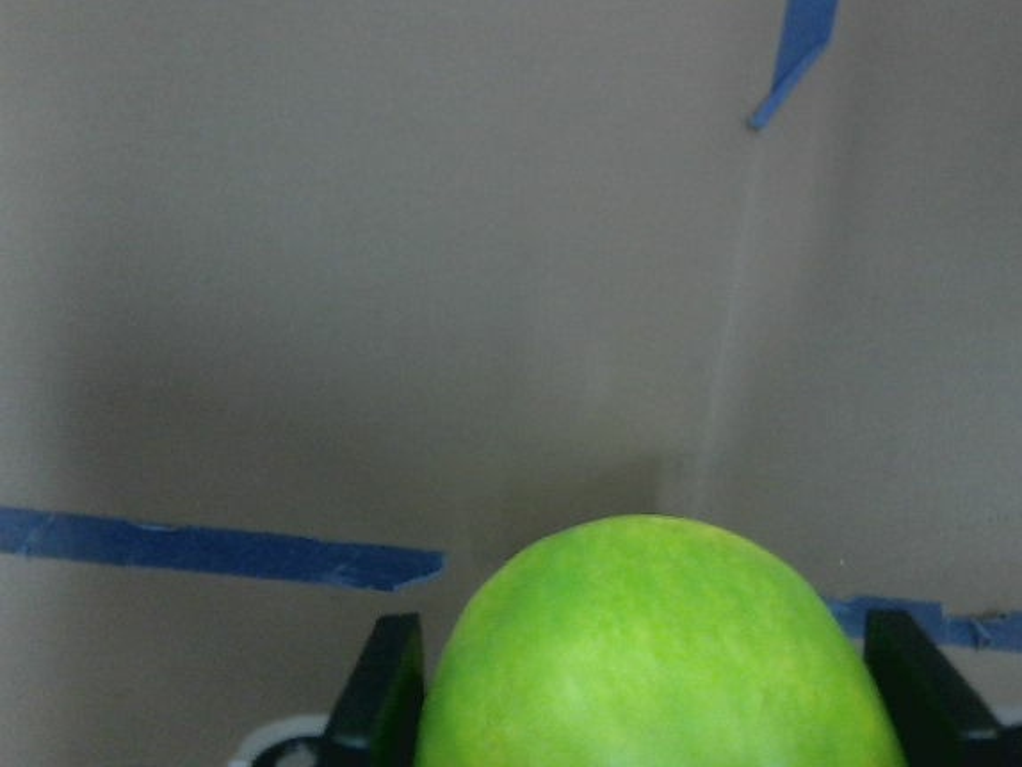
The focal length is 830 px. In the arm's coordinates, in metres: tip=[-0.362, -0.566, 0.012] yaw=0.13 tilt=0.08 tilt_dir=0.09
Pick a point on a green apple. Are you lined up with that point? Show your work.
Green apple: pixel (638, 641)
Spot straight below the gripper: (638, 639)
Error right in the image: about -0.005 m
Error up in the image: about 0.012 m
Image right, in the arm's axes = (cos(yaw), sin(yaw)) = (cos(0.13), sin(0.13)) = (0.992, 0.130)
Image up, in the arm's axes = (-sin(yaw), cos(yaw)) = (-0.130, 0.992)
Move = error right * image right + error up * image up = -0.005 * (0.992, 0.130) + 0.012 * (-0.130, 0.992) = (-0.007, 0.011) m
Target = tip + move = (-0.362, -0.566) + (-0.007, 0.011) = (-0.369, -0.555) m
Distance to move = sqrt((-0.007)^2 + 0.011^2) = 0.013 m
Lined up (within 0.02 m)? 0.013 < 0.02, so yes
